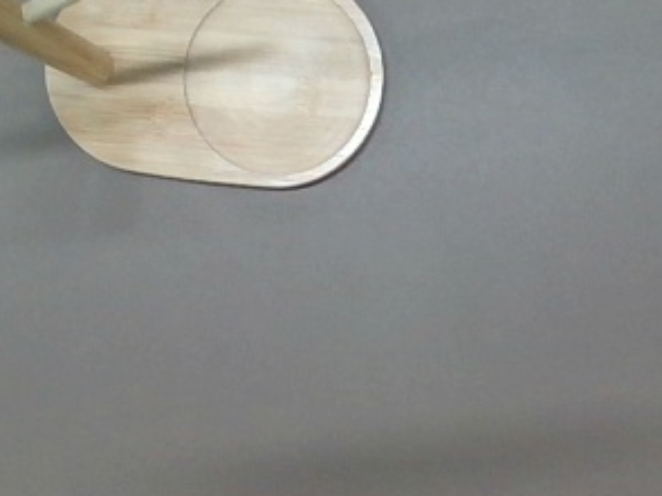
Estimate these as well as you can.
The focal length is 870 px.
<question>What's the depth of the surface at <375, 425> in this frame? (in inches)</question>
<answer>22.4</answer>
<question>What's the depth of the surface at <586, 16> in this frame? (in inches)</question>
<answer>21.7</answer>
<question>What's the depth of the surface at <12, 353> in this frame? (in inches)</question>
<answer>23.7</answer>
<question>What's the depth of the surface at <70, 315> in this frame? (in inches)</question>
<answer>23.5</answer>
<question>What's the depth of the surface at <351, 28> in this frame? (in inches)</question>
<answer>22.1</answer>
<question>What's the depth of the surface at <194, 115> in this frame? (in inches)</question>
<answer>22.7</answer>
